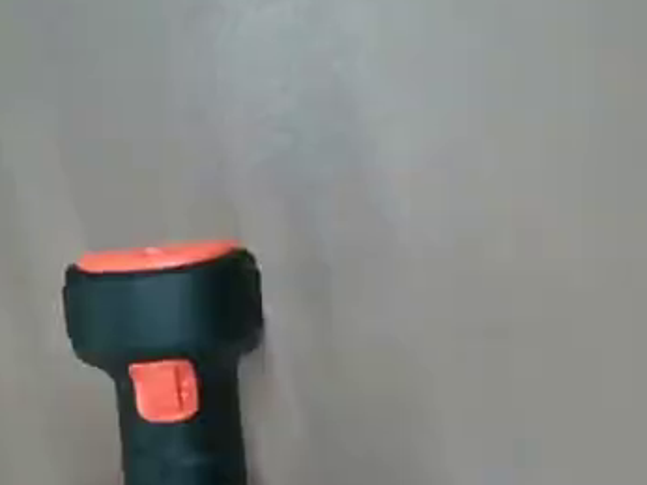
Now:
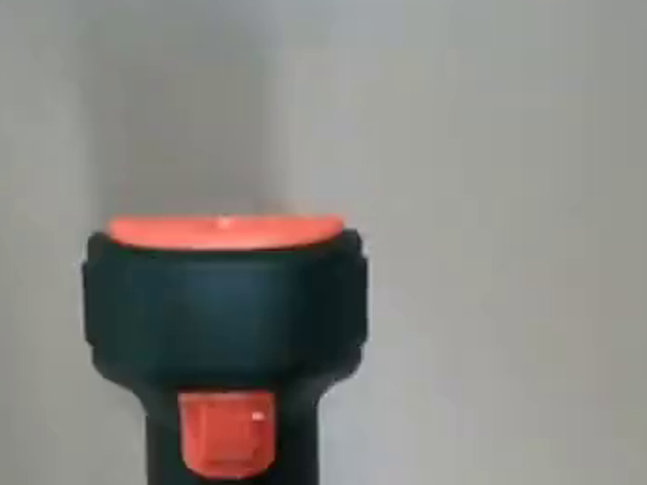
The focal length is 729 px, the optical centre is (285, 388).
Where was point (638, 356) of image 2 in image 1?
out of view
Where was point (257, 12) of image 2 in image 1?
out of view
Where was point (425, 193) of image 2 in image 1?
out of view
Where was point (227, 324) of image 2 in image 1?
moved
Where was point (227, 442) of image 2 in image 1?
moved
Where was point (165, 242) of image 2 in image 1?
moved
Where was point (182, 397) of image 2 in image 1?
moved
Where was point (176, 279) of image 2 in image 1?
moved
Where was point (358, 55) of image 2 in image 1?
out of view
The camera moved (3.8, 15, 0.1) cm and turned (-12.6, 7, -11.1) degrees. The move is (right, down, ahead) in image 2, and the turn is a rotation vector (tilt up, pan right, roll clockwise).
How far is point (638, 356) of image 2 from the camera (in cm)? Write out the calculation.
Match in image 1: out of view, so can't triangulate
Depth by eye ≈ 32.5 cm
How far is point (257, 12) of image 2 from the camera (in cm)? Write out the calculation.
Match in image 1: out of view, so can't triangulate
Depth by eye ≈ 26.2 cm
